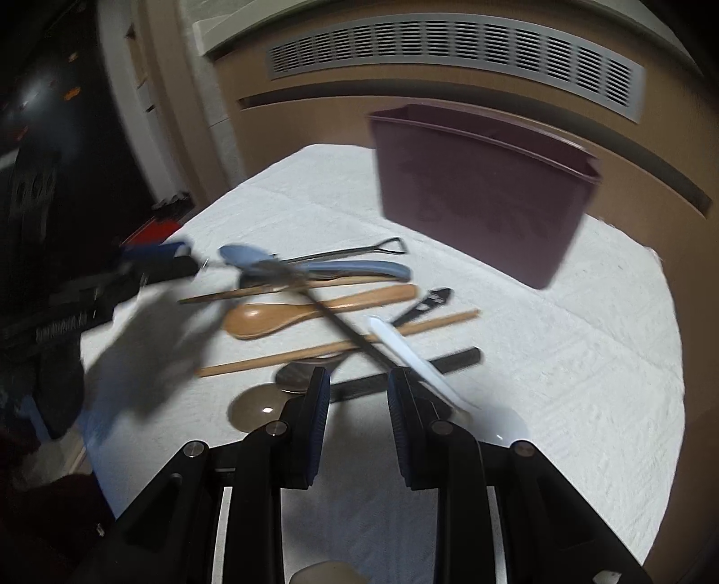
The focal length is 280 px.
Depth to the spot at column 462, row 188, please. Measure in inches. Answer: The depth is 7.1 inches.
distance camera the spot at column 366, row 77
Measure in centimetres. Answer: The camera is 30.7 centimetres from the spot at column 366, row 77.
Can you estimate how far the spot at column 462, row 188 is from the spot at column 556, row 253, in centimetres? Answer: They're about 8.4 centimetres apart.
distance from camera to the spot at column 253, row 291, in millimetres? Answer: It's roughly 221 millimetres from the lens.
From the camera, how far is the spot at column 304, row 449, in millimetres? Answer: About 71 millimetres.
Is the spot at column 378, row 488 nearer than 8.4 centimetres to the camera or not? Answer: No
